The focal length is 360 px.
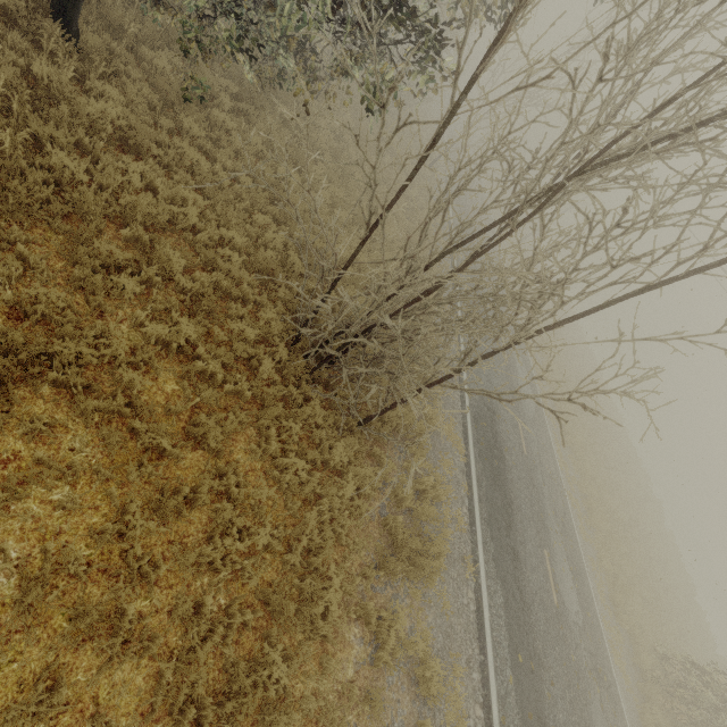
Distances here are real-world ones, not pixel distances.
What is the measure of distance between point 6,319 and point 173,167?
4.87m

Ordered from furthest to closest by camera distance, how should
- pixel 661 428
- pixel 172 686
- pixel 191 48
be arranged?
1. pixel 661 428
2. pixel 191 48
3. pixel 172 686

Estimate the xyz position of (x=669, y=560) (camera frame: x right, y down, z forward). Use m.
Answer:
(18.90, 12.17, 22.44)

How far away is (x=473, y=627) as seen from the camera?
812 centimetres

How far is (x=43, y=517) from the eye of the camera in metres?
4.21

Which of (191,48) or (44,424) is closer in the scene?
(44,424)

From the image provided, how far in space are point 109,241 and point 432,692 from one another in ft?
31.0

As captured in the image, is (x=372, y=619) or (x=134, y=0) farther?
(x=134, y=0)

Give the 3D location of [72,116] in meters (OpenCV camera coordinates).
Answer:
(-5.26, -4.46, 6.57)

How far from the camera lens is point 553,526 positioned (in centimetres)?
1298

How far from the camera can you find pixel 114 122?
7.55 metres

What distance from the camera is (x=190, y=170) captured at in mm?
8219

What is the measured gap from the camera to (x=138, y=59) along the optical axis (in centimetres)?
893

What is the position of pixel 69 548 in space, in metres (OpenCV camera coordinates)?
(-3.29, 2.07, 4.07)

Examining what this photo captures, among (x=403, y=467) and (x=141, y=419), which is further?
(x=403, y=467)

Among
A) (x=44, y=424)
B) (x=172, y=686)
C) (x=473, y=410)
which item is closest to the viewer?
(x=172, y=686)

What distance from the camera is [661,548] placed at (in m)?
24.7

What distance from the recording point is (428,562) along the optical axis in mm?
7293

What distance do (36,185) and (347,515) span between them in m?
7.52

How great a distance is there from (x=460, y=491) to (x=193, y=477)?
731 centimetres

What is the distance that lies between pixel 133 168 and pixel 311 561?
7.80m

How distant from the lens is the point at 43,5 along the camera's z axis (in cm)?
673

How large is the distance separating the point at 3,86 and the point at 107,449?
6.30 m
